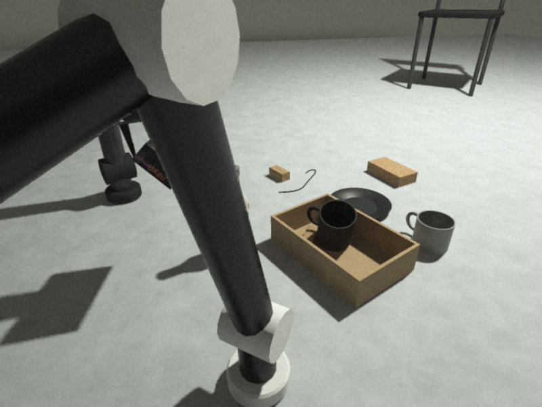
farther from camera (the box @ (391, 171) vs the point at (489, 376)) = The box @ (391, 171)
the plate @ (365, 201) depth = 43.7in
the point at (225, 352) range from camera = 25.7in
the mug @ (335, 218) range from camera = 36.7in
